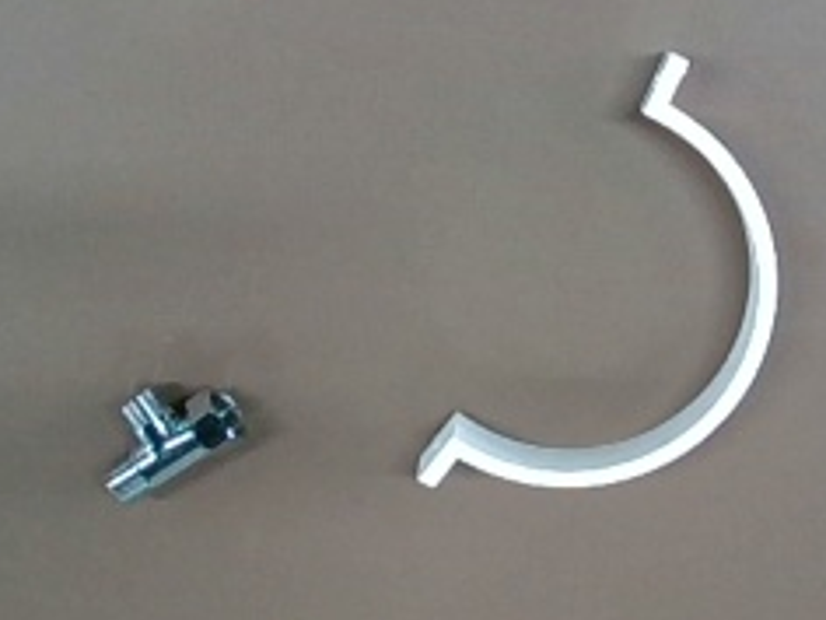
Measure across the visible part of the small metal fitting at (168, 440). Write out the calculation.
Physical size: about 3.5 cm
Opposite edges: (143, 395), (186, 471)
Apparent size = sqrt((186 - 143)^2 + (471 - 395)^2) = 87 px
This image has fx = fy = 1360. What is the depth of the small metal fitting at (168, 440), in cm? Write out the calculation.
Distance = focal length * physical size / apparent size = 1360 * 3.5 / 87 = 54.7 cm
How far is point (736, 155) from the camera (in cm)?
53.1
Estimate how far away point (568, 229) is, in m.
0.537
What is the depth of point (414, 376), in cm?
54.8
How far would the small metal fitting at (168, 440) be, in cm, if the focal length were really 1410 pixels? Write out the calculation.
Distance = focal length * physical size / apparent size = 1410 * 3.5 / 87 = 56.7 cm
